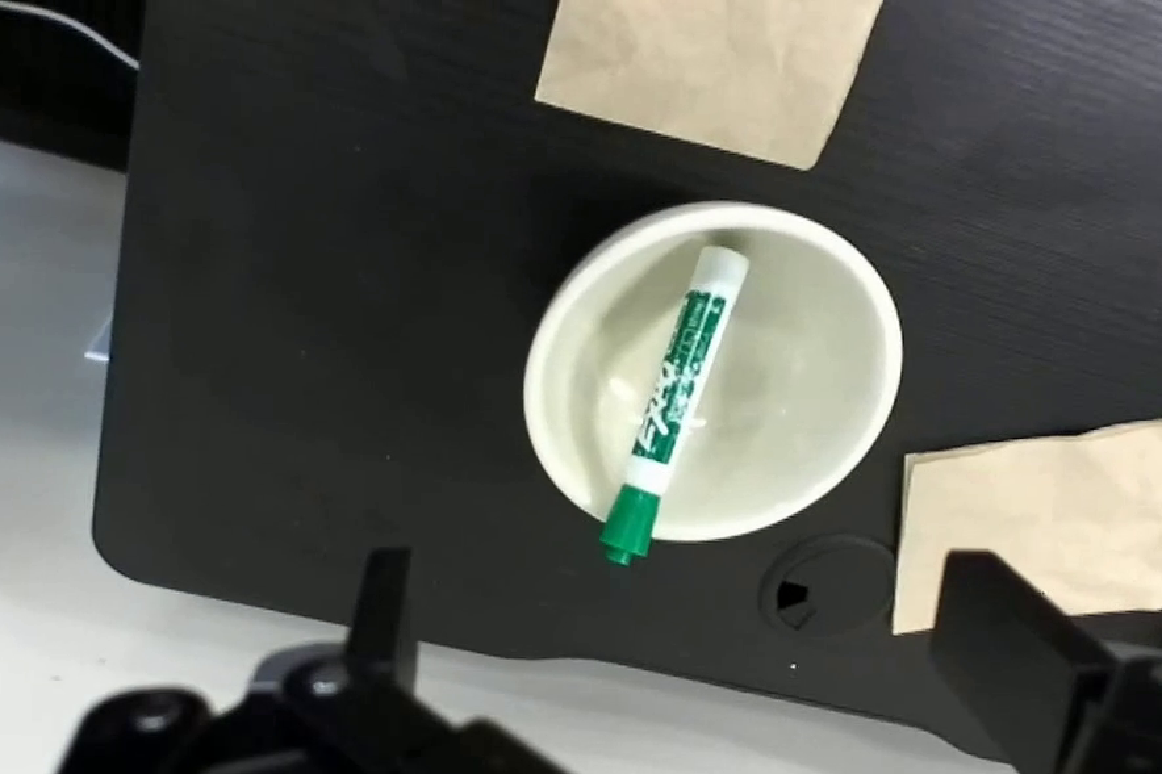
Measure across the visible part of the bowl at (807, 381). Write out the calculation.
Actual size ≈ 12.3 cm
Edge pixels: (543, 315), (881, 428)
Size in the image = √((881 - 543)² + (428 - 315)²) = 356 px
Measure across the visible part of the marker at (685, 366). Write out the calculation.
Actual size ≈ 11.7 cm
Edge pixels: (616, 563), (727, 249)
Size in the image = √((727 - 616)² + (563 - 249)²) = 333 px
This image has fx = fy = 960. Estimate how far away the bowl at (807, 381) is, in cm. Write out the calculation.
Depth = focal length · actual size / size in the image = 960 · 12.3 / 356 = 33.2 cm
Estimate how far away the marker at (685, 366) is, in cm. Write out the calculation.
Depth = focal length · actual size / size in the image = 960 · 11.7 / 333 = 33.7 cm
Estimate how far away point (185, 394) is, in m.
0.40
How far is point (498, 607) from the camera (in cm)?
46.4
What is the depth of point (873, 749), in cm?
61.5
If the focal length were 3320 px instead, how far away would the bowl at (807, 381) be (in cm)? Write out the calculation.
Depth = focal length · actual size / size in the image = 3320 · 12.3 / 356 = 114.7 cm
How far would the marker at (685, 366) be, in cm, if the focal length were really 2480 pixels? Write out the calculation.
Depth = focal length · actual size / size in the image = 2480 · 11.7 / 333 = 87.1 cm
